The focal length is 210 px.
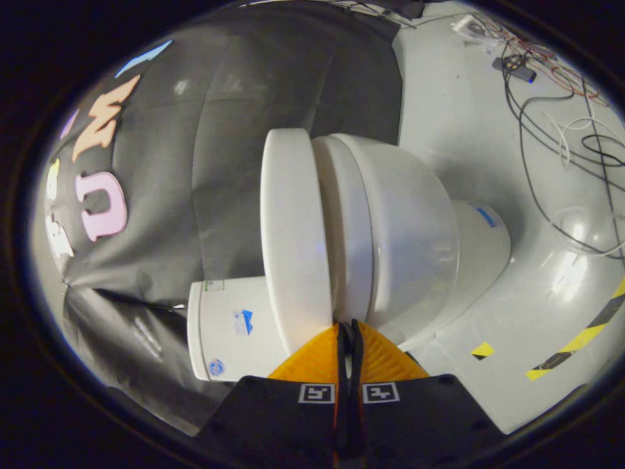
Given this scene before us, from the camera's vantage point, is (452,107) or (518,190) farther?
(452,107)

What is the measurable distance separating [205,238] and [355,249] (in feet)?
2.282

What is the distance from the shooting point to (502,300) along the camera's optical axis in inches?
9.18

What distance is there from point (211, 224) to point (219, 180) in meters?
0.172

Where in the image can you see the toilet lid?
(292, 234)

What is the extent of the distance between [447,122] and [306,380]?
0.573m

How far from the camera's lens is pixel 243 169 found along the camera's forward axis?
596 mm

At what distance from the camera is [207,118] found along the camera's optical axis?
481 millimetres

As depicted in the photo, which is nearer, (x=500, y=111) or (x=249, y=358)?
(x=500, y=111)

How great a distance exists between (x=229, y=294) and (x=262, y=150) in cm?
46.3

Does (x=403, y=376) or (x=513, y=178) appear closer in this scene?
(x=403, y=376)

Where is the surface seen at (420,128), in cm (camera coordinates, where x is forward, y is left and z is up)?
(47.4, -28.5, 35.0)

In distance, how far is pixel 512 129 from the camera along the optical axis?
189mm

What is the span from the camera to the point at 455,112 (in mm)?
327

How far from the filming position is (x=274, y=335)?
16.40 inches

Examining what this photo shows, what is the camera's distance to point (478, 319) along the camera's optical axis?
280 millimetres

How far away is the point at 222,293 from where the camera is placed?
1.650ft

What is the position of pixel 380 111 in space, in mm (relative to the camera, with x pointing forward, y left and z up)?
(574, -201, 475)

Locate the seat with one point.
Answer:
[342, 221]
